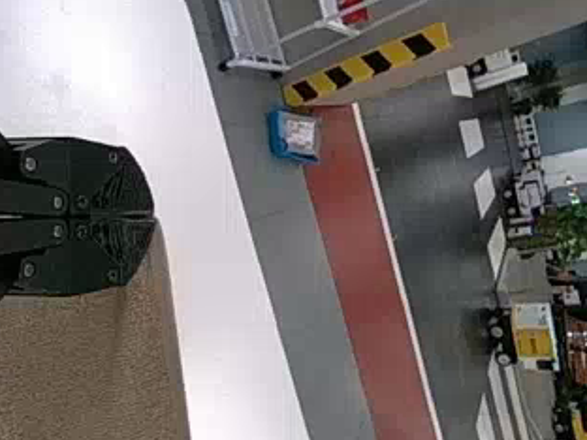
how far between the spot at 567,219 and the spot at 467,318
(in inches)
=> Best guess: 200.2 in.
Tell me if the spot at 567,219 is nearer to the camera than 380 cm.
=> no
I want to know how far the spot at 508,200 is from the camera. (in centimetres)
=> Somewhere near 867.8 cm.
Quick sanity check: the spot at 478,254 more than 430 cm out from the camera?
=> yes
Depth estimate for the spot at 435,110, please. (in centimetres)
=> It's roughly 483.8 cm from the lens.
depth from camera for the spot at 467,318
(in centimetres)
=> The spot at 467,318 sits about 439.1 cm away.
